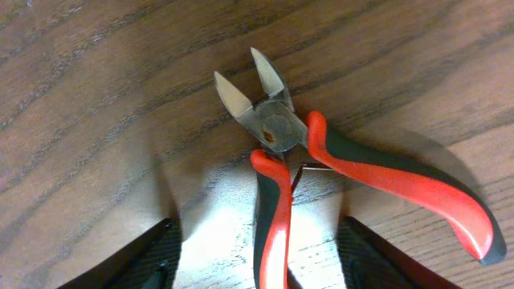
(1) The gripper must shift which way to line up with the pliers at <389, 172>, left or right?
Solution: right
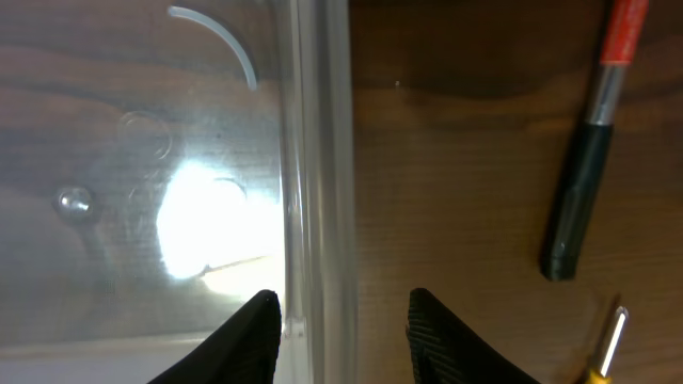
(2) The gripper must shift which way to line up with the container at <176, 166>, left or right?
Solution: left
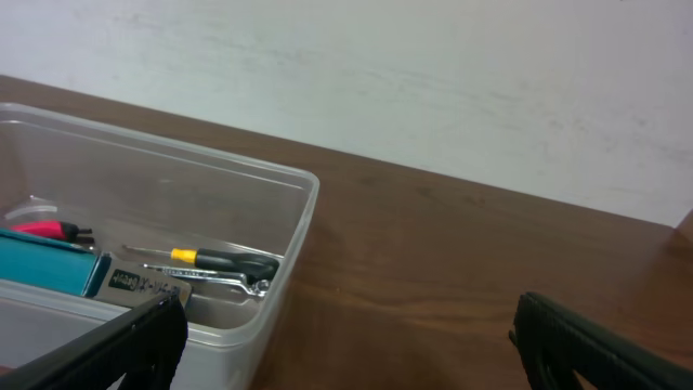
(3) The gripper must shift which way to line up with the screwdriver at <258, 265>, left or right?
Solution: left
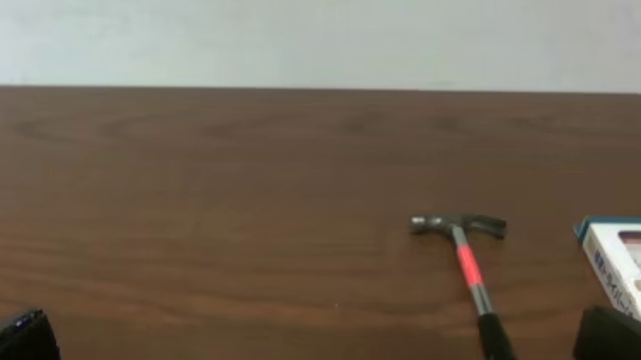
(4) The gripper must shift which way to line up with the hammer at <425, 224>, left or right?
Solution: right
